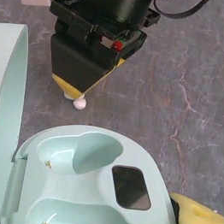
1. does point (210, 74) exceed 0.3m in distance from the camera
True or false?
True
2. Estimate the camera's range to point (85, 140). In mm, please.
~104mm
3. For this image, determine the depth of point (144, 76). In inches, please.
~15.6in
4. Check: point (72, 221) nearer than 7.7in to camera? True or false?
True
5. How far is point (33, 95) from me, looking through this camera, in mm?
~347mm
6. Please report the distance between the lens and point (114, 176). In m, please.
~0.087m
